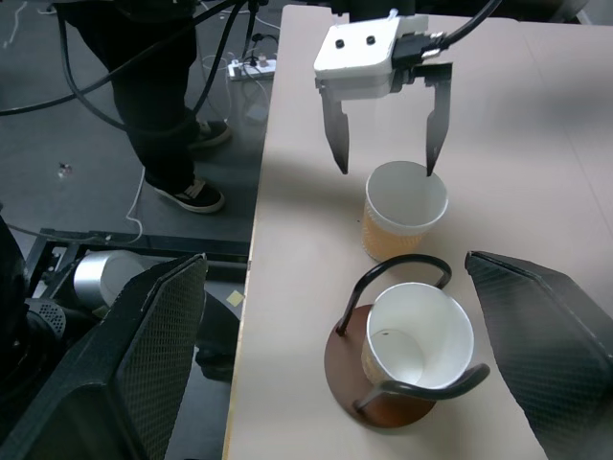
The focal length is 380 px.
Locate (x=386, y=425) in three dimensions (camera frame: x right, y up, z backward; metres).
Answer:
(0.069, -0.159, -0.307)

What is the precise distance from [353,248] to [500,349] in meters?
0.31

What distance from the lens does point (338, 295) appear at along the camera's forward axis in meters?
0.37

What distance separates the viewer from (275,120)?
19.37 inches

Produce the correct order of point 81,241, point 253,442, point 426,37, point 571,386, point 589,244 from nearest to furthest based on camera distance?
point 571,386
point 426,37
point 253,442
point 589,244
point 81,241

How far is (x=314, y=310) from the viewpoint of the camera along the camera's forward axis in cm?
36.1

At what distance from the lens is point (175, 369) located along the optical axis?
79 mm

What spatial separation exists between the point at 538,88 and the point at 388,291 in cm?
45.4

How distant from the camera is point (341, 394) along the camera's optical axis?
32.0cm

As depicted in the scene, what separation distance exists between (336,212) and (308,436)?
22.2 centimetres

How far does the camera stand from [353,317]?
352 mm

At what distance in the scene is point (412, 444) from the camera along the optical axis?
304 millimetres

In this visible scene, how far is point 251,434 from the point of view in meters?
0.31

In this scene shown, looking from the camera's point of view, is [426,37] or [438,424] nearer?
[426,37]

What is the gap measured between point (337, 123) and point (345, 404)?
0.23 meters

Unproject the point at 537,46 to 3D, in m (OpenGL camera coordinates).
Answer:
(0.370, 0.288, -0.585)

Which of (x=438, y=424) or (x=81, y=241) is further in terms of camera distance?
(x=81, y=241)

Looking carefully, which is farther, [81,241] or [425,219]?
[81,241]

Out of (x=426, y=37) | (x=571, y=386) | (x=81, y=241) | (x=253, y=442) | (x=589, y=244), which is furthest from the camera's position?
(x=81, y=241)

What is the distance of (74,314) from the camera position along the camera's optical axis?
0.39 m

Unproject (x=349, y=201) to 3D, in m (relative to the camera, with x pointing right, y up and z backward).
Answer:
(0.053, 0.032, -0.426)

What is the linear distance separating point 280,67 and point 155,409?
55.3 centimetres

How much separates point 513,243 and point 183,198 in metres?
1.09
